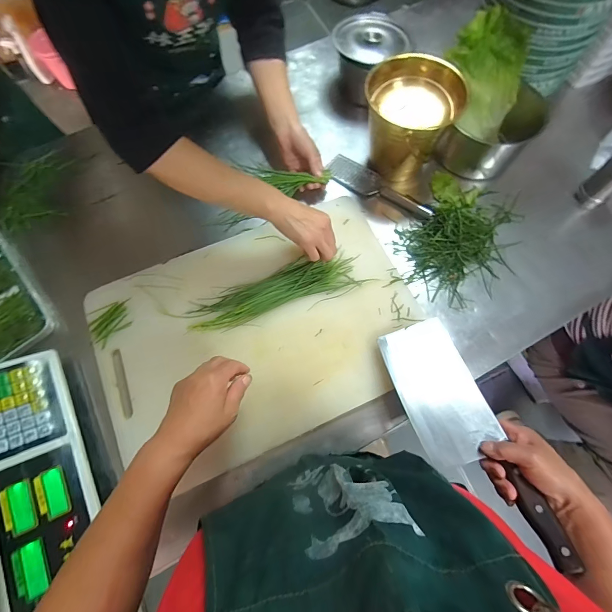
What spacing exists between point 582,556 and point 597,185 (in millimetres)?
560

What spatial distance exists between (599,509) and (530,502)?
6.0cm

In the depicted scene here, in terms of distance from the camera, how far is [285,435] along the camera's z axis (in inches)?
17.76

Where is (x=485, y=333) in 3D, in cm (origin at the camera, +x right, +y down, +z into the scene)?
(27.3, 4.2, 51.8)

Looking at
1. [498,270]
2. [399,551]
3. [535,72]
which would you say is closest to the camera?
[399,551]

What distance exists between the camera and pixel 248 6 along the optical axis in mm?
582

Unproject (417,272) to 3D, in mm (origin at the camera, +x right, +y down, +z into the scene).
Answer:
(182, -54, 554)

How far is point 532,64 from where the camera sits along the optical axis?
609 millimetres

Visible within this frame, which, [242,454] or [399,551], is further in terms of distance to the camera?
[242,454]

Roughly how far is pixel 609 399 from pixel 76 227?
49.81 inches

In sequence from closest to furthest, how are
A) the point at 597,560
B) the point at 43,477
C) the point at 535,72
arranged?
the point at 597,560 → the point at 43,477 → the point at 535,72

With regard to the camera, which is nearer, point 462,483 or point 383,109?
point 462,483

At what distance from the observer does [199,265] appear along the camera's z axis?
0.562 m

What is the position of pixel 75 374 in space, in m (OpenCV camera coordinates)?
(-0.354, 0.105, 0.521)

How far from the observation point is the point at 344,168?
63.5 cm

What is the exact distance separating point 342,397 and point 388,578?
28.8 cm

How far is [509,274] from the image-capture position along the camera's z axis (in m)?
0.552

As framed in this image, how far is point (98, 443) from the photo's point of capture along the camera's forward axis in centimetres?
49.6

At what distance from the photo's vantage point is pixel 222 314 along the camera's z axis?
0.523m

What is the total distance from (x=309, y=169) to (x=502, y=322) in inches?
16.04

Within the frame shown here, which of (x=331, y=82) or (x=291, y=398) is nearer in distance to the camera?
(x=291, y=398)

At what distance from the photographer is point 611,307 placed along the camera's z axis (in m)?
0.768

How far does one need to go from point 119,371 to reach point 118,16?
486 millimetres
